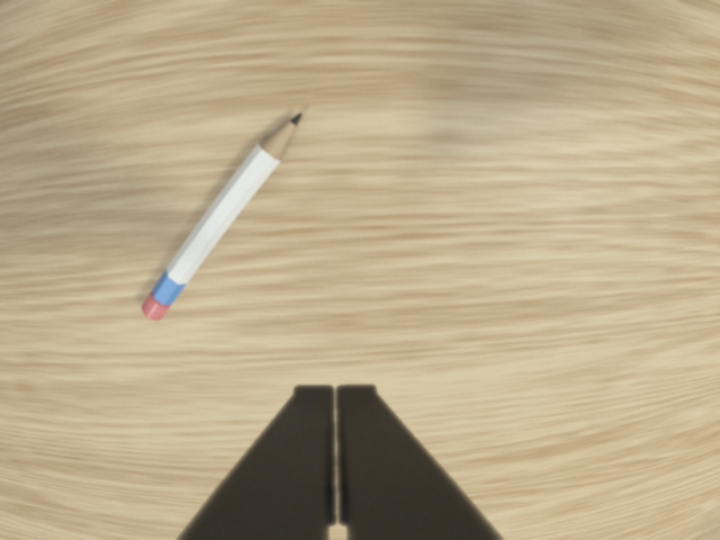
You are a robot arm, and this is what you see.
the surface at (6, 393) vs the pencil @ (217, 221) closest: pencil @ (217, 221)
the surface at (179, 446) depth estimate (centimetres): 19.4
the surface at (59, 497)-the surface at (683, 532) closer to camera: surface at (59, 497)
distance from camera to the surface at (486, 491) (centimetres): 21.7
